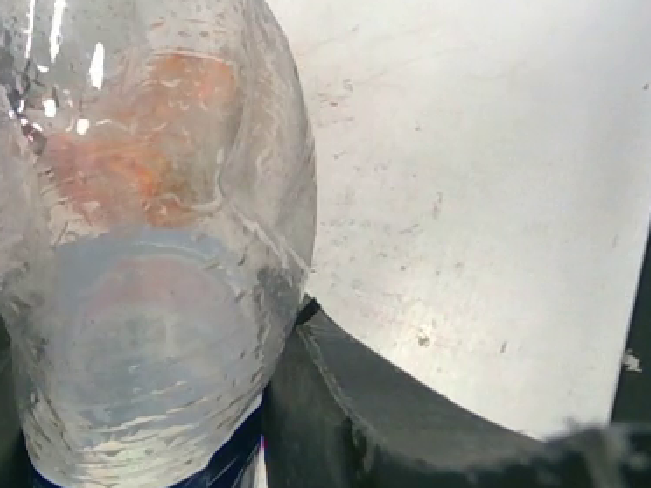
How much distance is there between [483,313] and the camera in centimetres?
46.2

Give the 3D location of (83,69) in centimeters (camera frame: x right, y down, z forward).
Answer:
(-2.4, -1.7, 7.2)

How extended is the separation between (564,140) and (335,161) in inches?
5.87

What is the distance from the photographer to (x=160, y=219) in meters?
0.08

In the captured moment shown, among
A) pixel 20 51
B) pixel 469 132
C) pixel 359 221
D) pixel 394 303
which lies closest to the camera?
pixel 20 51

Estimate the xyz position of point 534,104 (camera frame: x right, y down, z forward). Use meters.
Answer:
(0.141, -0.098, 0.554)

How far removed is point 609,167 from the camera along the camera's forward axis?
0.52m

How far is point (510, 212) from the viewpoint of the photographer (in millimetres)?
502

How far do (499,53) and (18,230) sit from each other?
551 millimetres

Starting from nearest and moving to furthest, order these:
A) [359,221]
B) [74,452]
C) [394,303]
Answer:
[74,452]
[394,303]
[359,221]

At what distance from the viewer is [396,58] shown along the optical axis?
59.8 cm

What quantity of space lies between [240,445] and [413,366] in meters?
0.35

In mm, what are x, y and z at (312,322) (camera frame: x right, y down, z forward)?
(-2, 11, 112)

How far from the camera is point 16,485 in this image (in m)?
0.11

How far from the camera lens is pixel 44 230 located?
7.9cm

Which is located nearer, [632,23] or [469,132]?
[469,132]

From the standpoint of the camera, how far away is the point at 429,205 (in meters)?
0.51

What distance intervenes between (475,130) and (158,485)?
0.48 m

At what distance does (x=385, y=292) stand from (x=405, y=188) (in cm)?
8.3

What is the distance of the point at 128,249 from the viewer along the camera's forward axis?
8.0cm

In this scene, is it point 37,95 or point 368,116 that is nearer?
point 37,95

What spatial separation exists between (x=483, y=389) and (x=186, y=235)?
0.38m

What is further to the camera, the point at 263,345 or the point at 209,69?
the point at 263,345
